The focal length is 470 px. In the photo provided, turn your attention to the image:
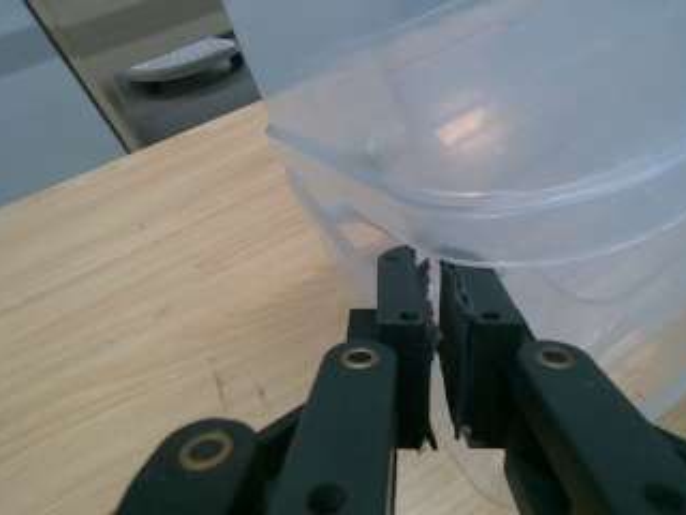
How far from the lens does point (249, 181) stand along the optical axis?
1.289ft

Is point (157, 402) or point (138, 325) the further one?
point (138, 325)

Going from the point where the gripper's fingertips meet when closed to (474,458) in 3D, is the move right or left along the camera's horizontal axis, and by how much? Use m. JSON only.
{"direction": "right", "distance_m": 0.044}

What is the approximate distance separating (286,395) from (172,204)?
0.21m

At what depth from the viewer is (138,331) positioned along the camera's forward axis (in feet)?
1.02

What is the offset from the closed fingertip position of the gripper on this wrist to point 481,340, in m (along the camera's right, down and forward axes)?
(0.004, 0.007, -0.036)

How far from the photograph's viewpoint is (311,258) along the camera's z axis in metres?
0.32

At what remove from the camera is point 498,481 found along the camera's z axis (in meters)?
0.21

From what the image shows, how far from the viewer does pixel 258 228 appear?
13.90 inches

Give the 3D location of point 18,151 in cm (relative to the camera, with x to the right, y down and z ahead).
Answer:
(-82.8, -27.2, 125.2)

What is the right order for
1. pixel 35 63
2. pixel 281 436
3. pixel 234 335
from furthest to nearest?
1. pixel 35 63
2. pixel 234 335
3. pixel 281 436

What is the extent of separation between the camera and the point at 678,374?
220 millimetres

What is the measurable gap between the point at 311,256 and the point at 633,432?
277 millimetres

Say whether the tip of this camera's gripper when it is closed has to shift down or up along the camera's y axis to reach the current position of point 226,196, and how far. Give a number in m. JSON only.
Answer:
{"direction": "up", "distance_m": 0.057}

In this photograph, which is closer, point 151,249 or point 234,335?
point 234,335

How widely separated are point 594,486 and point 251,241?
1.030 ft

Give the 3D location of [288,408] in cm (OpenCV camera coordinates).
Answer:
(-2.9, 8.2, 25.4)

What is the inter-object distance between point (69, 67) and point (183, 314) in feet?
3.80

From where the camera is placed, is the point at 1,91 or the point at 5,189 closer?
the point at 1,91

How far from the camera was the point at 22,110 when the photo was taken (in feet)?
3.94

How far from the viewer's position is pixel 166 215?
15.11 inches

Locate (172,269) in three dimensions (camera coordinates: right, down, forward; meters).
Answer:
(-0.121, 0.008, 0.343)

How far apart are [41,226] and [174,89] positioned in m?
1.58

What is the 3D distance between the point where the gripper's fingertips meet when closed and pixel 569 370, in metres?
0.05

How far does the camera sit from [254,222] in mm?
359

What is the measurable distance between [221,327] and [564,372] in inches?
10.21

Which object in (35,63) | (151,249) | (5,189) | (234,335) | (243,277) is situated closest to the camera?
(234,335)
